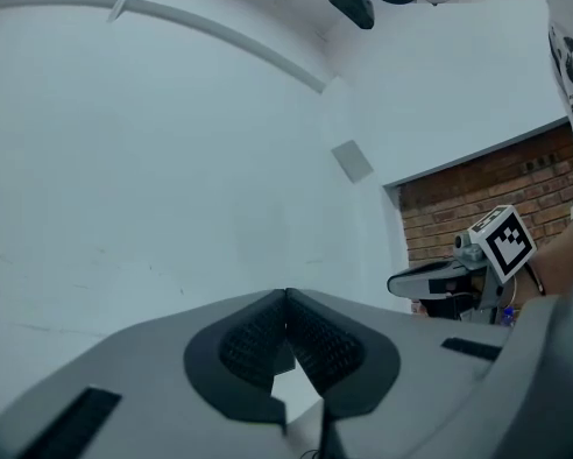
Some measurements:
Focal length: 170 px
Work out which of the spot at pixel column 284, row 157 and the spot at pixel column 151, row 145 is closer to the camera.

The spot at pixel column 151, row 145.

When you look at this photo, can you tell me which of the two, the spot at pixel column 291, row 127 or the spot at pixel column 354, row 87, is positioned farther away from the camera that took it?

The spot at pixel column 354, row 87.

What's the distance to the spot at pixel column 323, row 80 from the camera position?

93.5 cm.

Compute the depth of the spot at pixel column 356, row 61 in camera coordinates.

91.6 cm.

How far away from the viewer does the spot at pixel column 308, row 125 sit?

83.8 cm.

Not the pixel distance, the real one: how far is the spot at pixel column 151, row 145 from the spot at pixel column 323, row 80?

114.4 cm.

